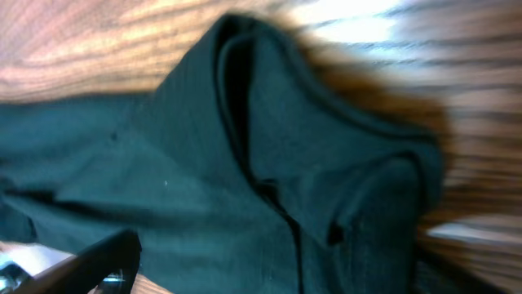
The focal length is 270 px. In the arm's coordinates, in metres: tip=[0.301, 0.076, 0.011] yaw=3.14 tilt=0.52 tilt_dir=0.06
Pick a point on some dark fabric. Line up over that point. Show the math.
Dark fabric: at (272, 188)
Where the gripper would land: (280, 213)
Gap right in the image: about -0.004 m
Gap up in the image: about 0.010 m
Image right, in the arm's axes = (cos(yaw), sin(yaw)) = (cos(3.14), sin(3.14)) = (-1.000, 0.002)
Image up, in the arm's axes = (-sin(yaw), cos(yaw)) = (-0.002, -1.000)
Move = gap right * image right + gap up * image up = -0.004 * (-1.000, 0.002) + 0.010 * (-0.002, -1.000) = (0.004, -0.010) m
New position = tip + move = (0.301, 0.076) + (0.004, -0.010) = (0.305, 0.066) m
Distance to move = sqrt(0.004^2 + (-0.010)^2) = 0.011 m
Lined up before the move (within 0.02 m)? 0.011 < 0.02, so yes
